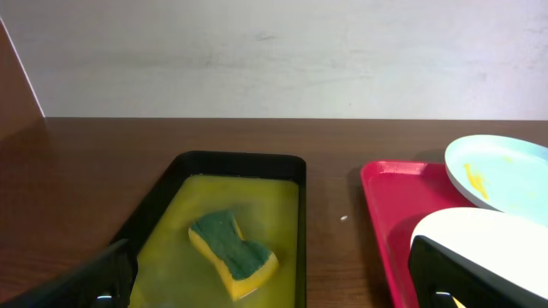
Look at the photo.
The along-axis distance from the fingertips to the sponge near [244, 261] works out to 119 mm.
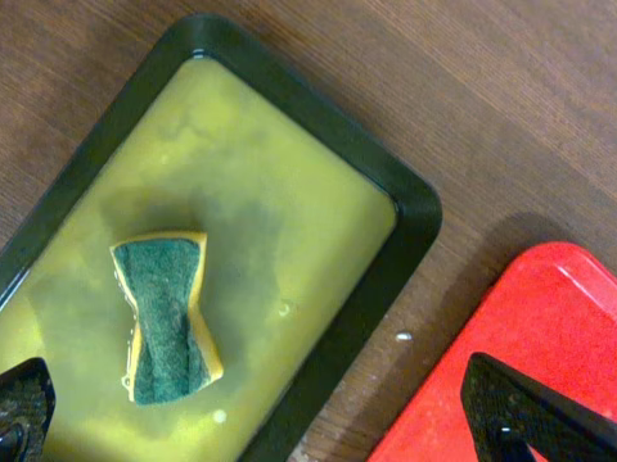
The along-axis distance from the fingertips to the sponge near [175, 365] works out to 104 mm.
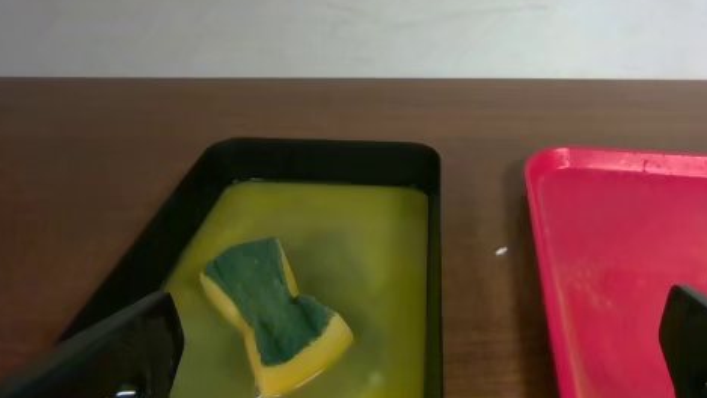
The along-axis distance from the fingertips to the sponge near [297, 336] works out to 112 mm.
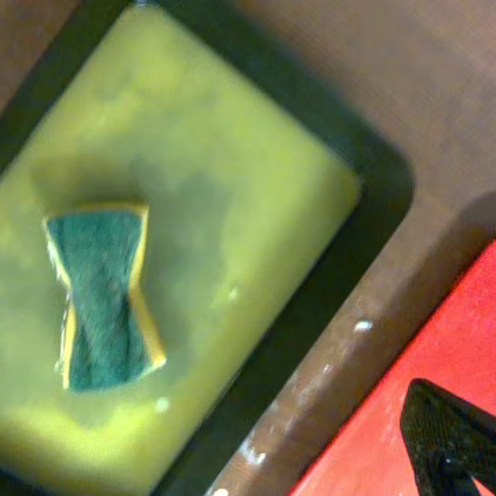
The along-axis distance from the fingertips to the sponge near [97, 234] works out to 128 mm.
